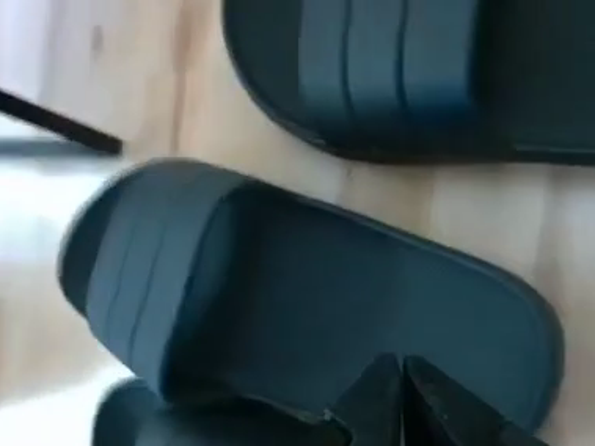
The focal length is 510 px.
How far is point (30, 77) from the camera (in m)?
0.33
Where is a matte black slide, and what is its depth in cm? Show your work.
Location: (245, 289)
Opposite edges: (279, 408), (345, 211)
Apparent size = √((345 − 279)² + (408 − 211)²) = 208 px
True size ≈ 9.0 cm
Distance from the camera = focal length × true size / apparent size = 510 × 9.0 / 208 = 22.1 cm
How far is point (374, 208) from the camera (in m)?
0.22
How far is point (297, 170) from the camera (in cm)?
23.9
